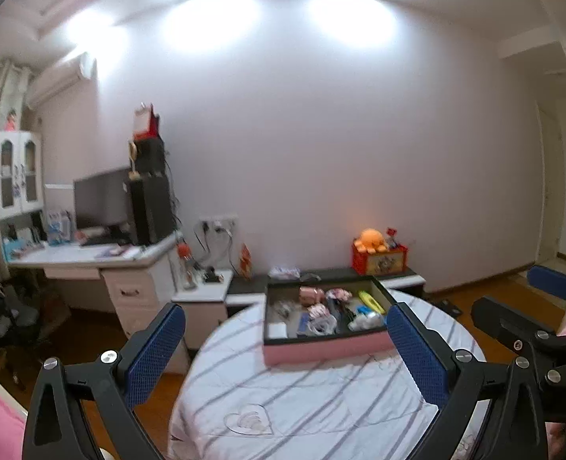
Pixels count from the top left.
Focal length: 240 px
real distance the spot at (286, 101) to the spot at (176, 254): 1.13 metres
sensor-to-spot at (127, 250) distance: 1.09 metres
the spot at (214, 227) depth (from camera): 1.50 metres
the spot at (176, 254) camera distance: 1.28 metres
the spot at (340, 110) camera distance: 1.41 metres
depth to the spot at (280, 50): 1.29 metres
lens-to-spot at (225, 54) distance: 1.28 metres
